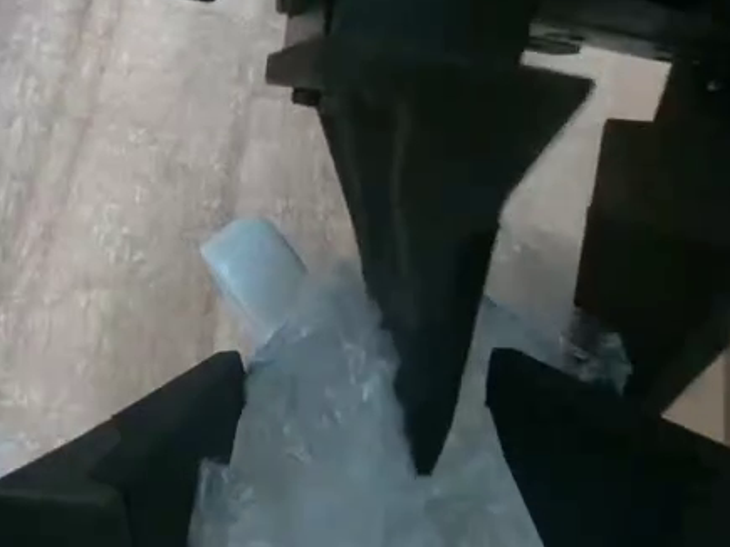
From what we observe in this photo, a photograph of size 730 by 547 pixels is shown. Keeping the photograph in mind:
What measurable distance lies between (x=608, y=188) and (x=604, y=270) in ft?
0.059

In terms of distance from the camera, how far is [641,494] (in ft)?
0.221

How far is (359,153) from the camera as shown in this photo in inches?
3.53

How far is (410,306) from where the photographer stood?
9.7 centimetres

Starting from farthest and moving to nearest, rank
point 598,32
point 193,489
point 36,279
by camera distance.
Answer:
point 36,279, point 598,32, point 193,489

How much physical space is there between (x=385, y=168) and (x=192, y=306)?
5.98 inches

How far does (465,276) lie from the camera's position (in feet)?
0.312

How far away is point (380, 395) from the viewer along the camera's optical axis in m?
0.106

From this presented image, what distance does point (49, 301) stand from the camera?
206 millimetres

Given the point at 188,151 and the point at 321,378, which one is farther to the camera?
the point at 188,151

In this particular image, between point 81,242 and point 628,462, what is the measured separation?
20.9 cm

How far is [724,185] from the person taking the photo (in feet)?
0.340

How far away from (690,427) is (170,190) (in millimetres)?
253

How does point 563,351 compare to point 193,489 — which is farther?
point 563,351

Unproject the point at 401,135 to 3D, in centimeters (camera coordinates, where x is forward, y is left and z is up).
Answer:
(8.5, -0.5, 2.2)

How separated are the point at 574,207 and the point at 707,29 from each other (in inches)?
6.71

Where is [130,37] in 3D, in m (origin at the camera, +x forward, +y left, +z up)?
(0.229, 0.103, 0.104)

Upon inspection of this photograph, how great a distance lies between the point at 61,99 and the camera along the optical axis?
21.8 cm

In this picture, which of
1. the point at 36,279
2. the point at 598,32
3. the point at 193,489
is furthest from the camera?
the point at 36,279

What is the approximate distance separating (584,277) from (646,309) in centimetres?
1.6

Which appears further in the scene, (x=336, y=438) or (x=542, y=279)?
(x=542, y=279)

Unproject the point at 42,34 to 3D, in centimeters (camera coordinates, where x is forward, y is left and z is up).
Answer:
(22.1, 13.9, 10.4)

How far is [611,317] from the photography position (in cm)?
11.8
